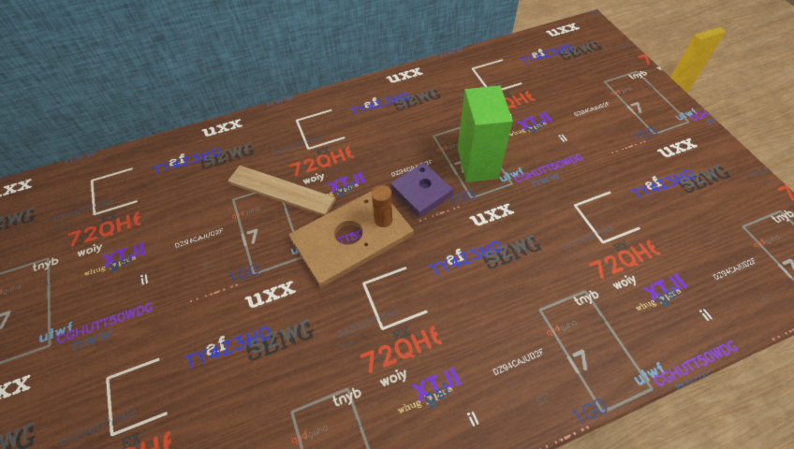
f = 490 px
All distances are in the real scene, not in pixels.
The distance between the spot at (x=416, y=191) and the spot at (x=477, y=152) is 3.7 inches.
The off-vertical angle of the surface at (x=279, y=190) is 90 degrees.
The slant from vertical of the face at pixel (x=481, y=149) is 0 degrees.
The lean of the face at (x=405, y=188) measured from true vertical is 89 degrees.
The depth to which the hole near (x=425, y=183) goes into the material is 0.5 inches.
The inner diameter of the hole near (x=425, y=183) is 0.7 inches.
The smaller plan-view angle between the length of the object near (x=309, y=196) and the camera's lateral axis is 23 degrees.
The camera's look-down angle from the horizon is 57 degrees.
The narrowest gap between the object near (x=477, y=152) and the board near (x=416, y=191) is 1.2 inches.
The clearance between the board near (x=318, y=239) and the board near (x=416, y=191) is 0.6 inches.
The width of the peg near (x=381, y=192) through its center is 0.9 inches.
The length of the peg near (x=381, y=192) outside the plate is 2.3 inches.
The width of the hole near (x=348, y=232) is 1.4 inches.
